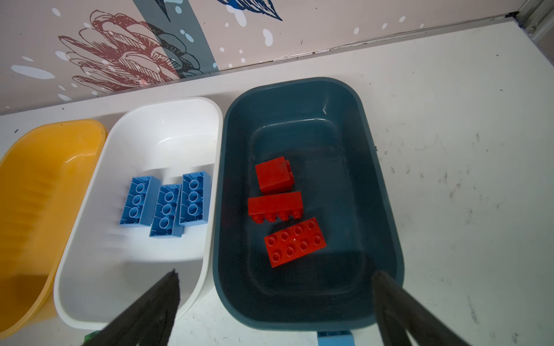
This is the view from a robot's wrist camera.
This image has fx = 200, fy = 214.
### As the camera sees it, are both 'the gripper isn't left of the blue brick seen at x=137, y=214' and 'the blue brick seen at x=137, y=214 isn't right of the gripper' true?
Yes.

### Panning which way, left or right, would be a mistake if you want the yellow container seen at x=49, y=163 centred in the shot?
Right.

